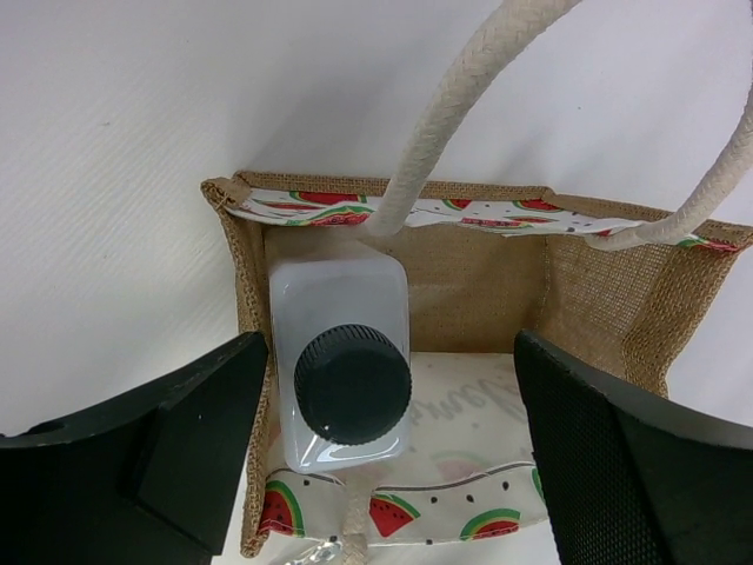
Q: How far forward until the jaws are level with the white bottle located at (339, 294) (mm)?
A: 9 millimetres
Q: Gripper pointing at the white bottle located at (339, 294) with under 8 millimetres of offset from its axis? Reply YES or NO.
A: NO
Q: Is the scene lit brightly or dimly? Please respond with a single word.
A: Brightly
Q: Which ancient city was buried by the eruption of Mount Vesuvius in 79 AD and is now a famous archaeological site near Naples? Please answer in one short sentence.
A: The ancient city was Pompeii.
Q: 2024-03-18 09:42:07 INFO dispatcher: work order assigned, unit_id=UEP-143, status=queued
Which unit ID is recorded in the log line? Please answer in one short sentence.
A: The unit ID recorded in the log line is UEP-143.
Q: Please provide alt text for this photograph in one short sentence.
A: A translucent bottle with a black cap sits inside a brown woven bag decorated with watermelon slices.
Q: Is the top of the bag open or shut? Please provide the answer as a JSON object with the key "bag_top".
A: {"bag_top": "open"}
